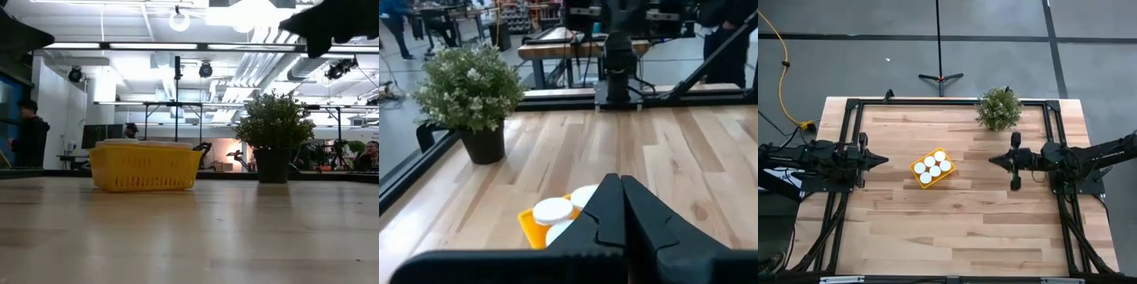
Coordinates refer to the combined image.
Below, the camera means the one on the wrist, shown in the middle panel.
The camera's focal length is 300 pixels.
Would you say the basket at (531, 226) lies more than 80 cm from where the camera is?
no
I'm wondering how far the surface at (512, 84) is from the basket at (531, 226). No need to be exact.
around 27 cm
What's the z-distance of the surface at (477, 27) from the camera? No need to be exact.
around 463 cm
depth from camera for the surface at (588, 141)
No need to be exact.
around 61 cm
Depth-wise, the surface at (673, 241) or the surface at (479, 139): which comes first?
the surface at (673, 241)
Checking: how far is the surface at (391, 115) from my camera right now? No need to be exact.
around 334 cm
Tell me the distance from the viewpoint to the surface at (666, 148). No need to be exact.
around 55 cm
